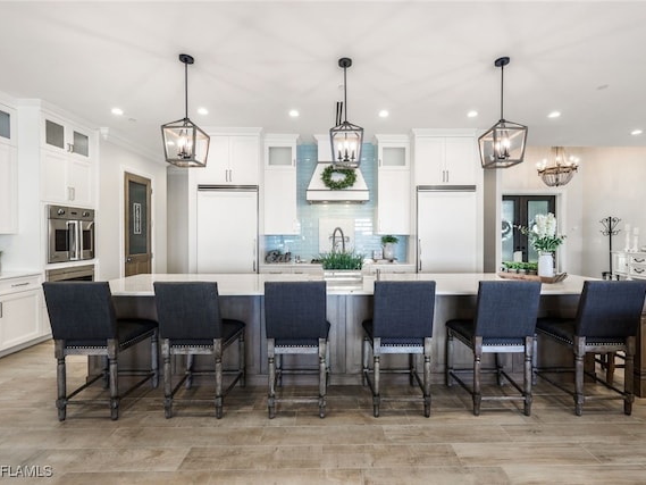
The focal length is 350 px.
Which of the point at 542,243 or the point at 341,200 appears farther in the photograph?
the point at 341,200

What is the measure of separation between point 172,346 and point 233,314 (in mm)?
612

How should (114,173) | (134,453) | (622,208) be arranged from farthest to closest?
(622,208), (114,173), (134,453)

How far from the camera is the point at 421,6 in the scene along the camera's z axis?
2.28 m

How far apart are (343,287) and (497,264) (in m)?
3.27

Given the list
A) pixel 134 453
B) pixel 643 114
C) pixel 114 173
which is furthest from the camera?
pixel 114 173

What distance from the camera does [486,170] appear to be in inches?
219

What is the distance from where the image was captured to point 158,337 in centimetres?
292

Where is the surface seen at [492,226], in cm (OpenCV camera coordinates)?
(261, -24, 529)

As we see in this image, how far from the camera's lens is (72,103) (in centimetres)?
405

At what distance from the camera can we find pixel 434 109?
13.3ft

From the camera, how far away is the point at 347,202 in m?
5.40

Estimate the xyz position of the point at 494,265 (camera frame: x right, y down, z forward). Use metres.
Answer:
(2.59, 0.34, 5.17)

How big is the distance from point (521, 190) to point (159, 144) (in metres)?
7.05

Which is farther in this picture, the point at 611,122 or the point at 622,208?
the point at 622,208

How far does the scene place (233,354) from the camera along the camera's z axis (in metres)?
2.95

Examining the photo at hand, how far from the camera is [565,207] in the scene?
283 inches

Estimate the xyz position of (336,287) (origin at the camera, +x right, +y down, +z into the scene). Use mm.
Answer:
(113, 360, 2771)

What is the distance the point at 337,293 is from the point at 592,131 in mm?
4566

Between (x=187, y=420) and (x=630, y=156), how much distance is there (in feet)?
27.1

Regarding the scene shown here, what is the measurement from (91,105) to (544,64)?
15.3 ft

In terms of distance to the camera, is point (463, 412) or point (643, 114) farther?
point (643, 114)

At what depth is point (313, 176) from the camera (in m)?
5.13
